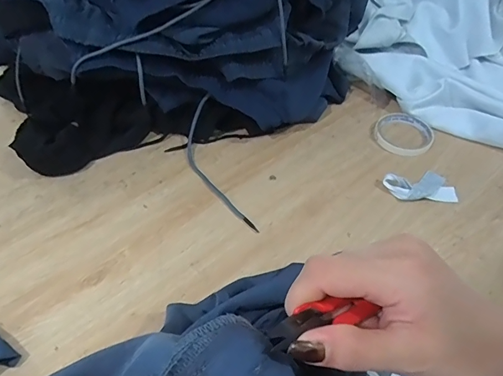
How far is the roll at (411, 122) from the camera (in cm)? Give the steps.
Opposite edges: (373, 134), (434, 134)
Physical size ≈ 9.6 cm
Size in the image = 434 − 373 = 61 px
Focal length ≈ 400 px
Depth = focal length × physical size / size in the image = 400 × 9.6 / 61 = 63.0 cm
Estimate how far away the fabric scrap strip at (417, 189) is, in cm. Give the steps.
Opposite edges: (383, 184), (454, 188)
Physical size ≈ 9.9 cm
Size in the image = √((454 − 383)² + (188 − 184)²) = 71 px
Depth = focal length × physical size / size in the image = 400 × 9.9 / 71 = 55.8 cm
